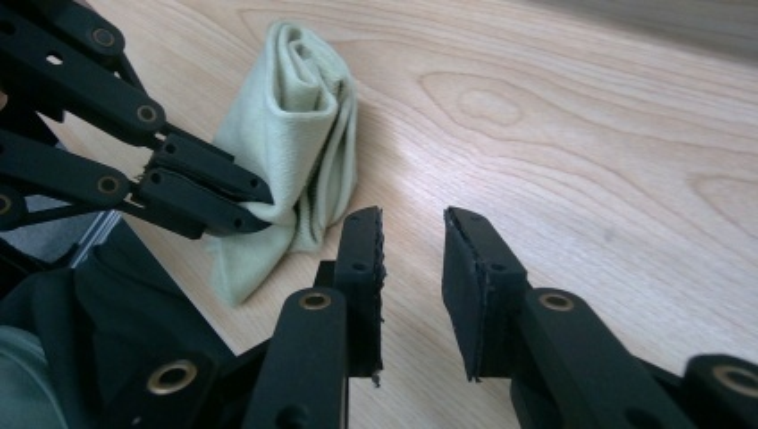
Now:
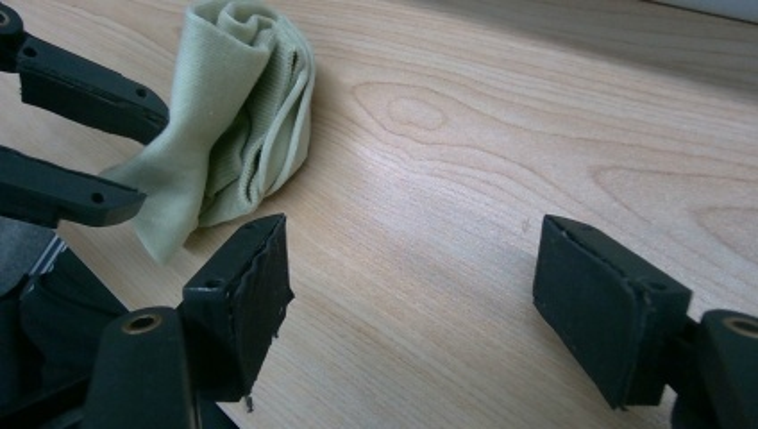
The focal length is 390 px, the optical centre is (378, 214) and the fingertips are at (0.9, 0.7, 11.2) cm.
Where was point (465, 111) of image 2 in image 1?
[545, 107]
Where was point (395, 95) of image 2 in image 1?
[467, 87]
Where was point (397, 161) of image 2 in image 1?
[467, 156]
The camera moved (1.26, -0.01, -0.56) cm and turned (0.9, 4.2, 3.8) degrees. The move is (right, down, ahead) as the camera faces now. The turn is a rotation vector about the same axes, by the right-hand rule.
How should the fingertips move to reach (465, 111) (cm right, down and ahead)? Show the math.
Match in image 1: (545, 107)
Lens distortion: small
Corrected for the turn = (545, 107) rotated by (-0.9, -4.2, -3.8) degrees = (505, 107)
Shift in x = 505 − 465 = 40 px
Pixels from centre = 505 − 378 = 127 px
Depth = (focal length × move right − pixels from centre × move ahead) / shift = (390 × 1.26 − 127 × (-0.56)) / 40 = (491.4 − (-71.12)) / 40 = 562.52 / 40 = 14.1 cm
Right of the camera = (x − centre x) × depth / focal length = (465 − 378) × 14.1 / 390 = 3.1 cm
Down from the camera = (y − centre y) × depth / focal length = (111 − 214) × 14.1 / 390 = -3.7 cm
Offset = (right, down, depth) − fingertips = (3.1, -3.7, 14.1) − (0.9, 0.7, 11.2) = (2.2, -4.4, 2.9) cm
Is that point where the fingertips would close? no
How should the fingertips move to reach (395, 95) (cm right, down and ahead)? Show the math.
Match in image 1: (467, 87)
Lens distortion: small
Corrected for the turn = (467, 87) rotated by (-0.9, -4.2, -3.8) degrees = (429, 91)
Shift in x = 429 − 395 = 34 px
Pixels from centre = 429 − 378 = 51 px
Depth = (focal length × move right − pixels from centre × move ahead) / shift = (390 × 1.26 − 51 × (-0.56)) / 34 = (491.4 − (-28.56)) / 34 = 519.96 / 34 = 15.3 cm
Right of the camera = (x − centre x) × depth / focal length = (395 − 378) × 15.3 / 390 = 0.7 cm
Down from the camera = (y − centre y) × depth / focal length = (95 − 214) × 15.3 / 390 = -4.7 cm
Offset = (right, down, depth) − fingertips = (0.7, -4.7, 15.3) − (0.9, 0.7, 11.2) = (-0.2, -5.4, 4.1) cm
Is that point where the fingertips would close? no
